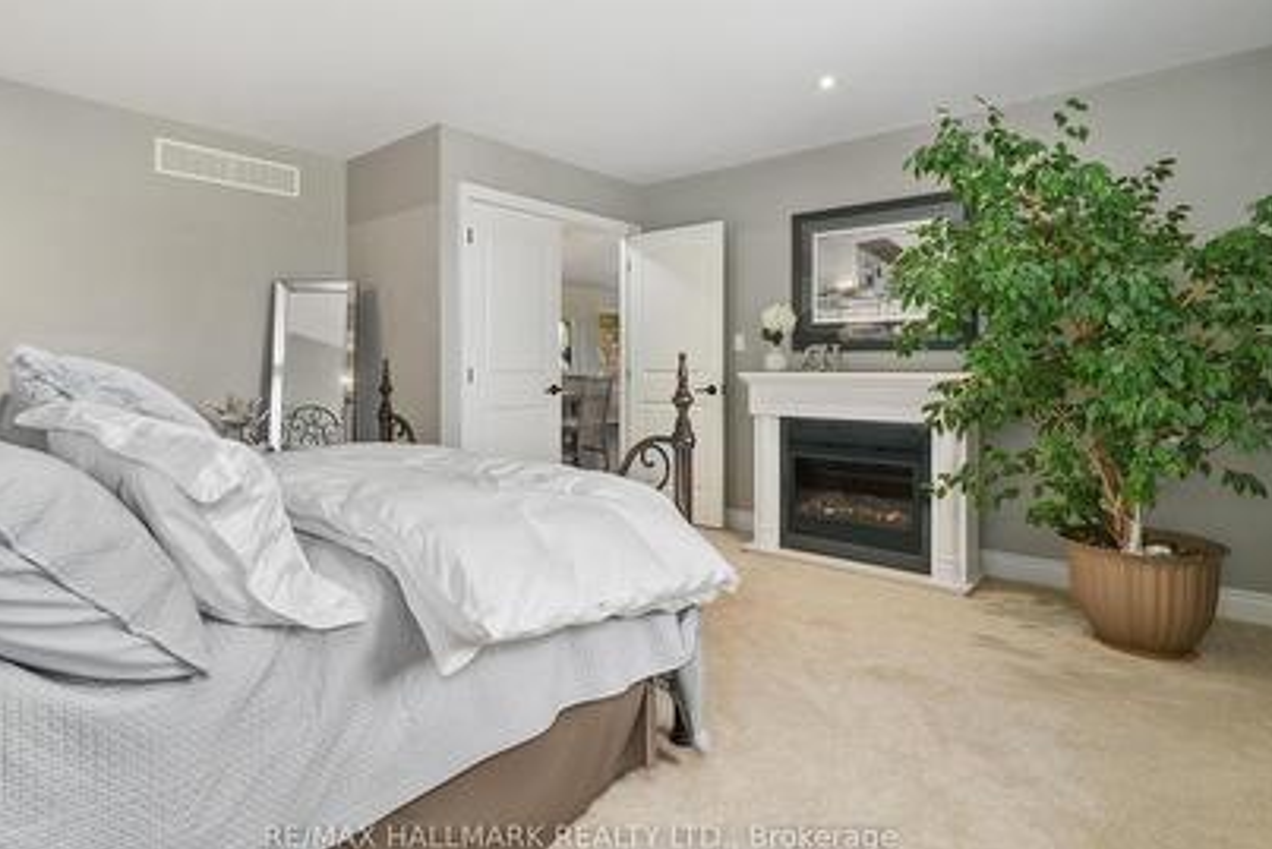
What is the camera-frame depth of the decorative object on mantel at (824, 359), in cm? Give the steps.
Edge pixels: (799, 361), (843, 361)
Physical size parallel to the image plane: about 26.4 cm
Size in pixels = 843 - 799 = 44 px
Focal length: about 680 px
Distance = focal length * physical size / size in pixels = 680 * 26.4 / 44 = 408.0 cm
